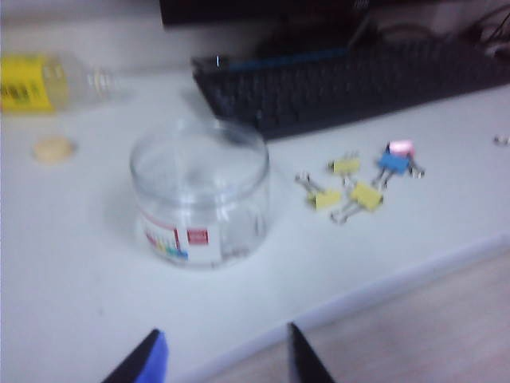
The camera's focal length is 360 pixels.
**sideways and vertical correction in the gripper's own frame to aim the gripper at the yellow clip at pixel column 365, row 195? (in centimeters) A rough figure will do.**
10 centimeters right and 8 centimeters down

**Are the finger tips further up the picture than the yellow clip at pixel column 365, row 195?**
No

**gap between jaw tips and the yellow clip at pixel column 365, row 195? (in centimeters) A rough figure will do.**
Roughly 25 centimeters

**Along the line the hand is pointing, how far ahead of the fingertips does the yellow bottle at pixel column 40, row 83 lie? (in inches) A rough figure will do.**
Roughly 14 inches

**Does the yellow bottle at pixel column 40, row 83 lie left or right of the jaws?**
Left

